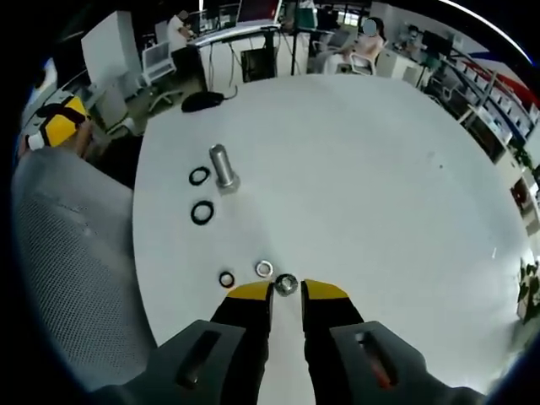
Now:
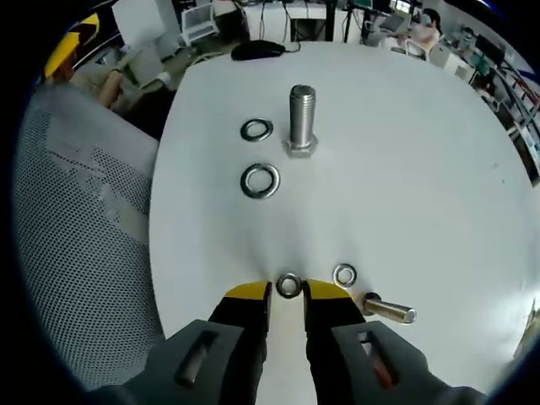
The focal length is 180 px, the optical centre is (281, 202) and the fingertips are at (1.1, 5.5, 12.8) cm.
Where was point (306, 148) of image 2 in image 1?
[231, 185]
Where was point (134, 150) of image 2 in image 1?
[113, 196]
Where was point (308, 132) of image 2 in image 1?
[229, 174]
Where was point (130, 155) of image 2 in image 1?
[109, 200]
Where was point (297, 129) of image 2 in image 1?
[221, 174]
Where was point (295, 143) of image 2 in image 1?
[223, 183]
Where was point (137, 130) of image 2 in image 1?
[115, 181]
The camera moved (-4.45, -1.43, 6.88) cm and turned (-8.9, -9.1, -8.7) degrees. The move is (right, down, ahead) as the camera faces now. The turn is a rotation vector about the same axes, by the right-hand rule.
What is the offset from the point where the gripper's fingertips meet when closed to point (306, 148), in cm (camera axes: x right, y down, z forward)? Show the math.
Same point in image 1: (231, 185)
Lens distortion: too large to triangulate
Depth by eye ≈ 15.5 cm
Right of the camera ≈ 2.3 cm
Down from the camera ≈ -4.8 cm
Offset = (right, down, depth) - fingertips = (2.3, -4.8, 15.5) - (1.1, 5.5, 12.8) = (1.2, -10.3, 2.7) cm
Between the fingers? no
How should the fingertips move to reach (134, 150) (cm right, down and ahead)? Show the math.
Same point in image 1: (113, 196)
Lens distortion: too large to triangulate
Depth by eye ≈ 16.4 cm
Right of the camera ≈ -18.7 cm
Down from the camera ≈ -6.5 cm
Offset = (right, down, depth) - fingertips = (-18.7, -6.5, 16.4) - (1.1, 5.5, 12.8) = (-19.8, -12.0, 3.6) cm
Between the fingers? no
